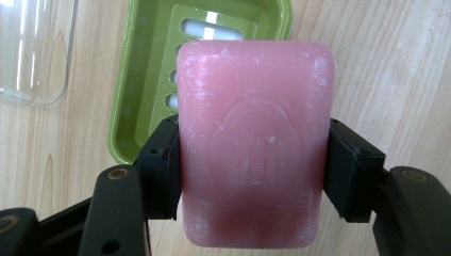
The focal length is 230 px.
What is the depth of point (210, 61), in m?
0.06
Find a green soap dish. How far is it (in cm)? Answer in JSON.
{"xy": [166, 22], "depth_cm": 14.8}
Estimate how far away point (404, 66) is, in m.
0.15
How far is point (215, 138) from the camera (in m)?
0.07
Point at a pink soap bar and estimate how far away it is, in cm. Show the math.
Position in the image: (254, 85)
Edges: (181, 143), (326, 145)
Size in the image = √((326 - 181)² + (145 - 143)²) = 145 px
Physical size ≈ 4.3 cm
Distance from the camera = focal length · physical size / size in the image = 230 · 4.3 / 145 = 6.8 cm
